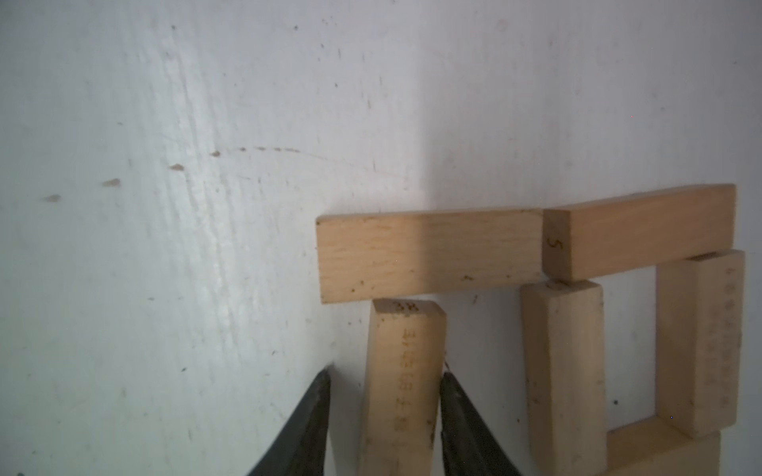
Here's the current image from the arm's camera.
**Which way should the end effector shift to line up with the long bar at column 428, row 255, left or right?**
right

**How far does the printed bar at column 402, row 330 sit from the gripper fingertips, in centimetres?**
2.6

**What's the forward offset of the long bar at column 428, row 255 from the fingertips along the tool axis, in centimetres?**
1.2

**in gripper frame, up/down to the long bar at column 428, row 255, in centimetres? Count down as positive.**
-4.5

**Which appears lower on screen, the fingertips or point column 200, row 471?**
point column 200, row 471

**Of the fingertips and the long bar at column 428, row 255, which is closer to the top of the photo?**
the long bar at column 428, row 255

